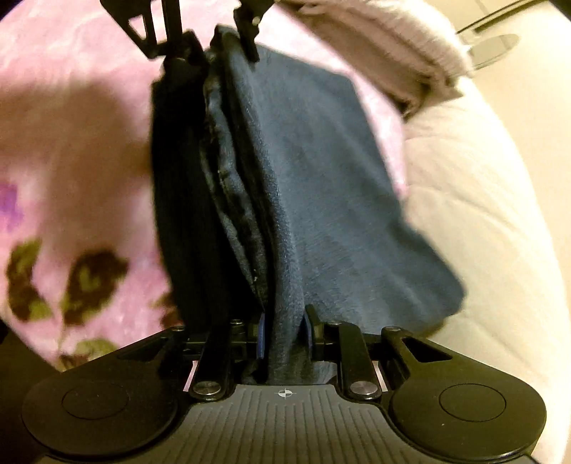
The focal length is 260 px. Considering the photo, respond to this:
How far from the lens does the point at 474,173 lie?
1.309ft

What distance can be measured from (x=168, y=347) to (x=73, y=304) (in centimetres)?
11.6

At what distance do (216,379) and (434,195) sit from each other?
51.0 cm

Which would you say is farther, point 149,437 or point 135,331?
point 135,331

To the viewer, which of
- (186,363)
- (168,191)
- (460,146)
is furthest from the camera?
(460,146)

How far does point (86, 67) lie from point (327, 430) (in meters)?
0.339

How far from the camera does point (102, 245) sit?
0.159 meters

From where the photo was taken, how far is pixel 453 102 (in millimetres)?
552

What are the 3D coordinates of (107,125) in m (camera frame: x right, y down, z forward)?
(-0.152, -0.107, 0.185)

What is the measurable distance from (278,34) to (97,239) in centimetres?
55.5

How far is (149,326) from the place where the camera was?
158 millimetres

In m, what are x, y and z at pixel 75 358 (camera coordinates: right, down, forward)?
(-0.131, 0.073, 0.124)

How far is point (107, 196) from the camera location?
172mm

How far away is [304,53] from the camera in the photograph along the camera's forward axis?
0.469 m

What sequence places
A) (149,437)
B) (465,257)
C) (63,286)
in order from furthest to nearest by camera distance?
(465,257)
(63,286)
(149,437)

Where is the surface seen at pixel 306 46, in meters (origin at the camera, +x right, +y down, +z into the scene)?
(0.069, -0.468, 0.493)

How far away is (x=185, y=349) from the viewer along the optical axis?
0.082 m

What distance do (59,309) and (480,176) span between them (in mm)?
614

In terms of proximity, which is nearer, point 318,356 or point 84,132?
point 318,356

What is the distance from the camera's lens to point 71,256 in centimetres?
14.3

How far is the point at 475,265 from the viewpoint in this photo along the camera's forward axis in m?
0.304

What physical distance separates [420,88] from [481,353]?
704 mm

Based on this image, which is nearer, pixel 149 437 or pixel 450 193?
pixel 149 437
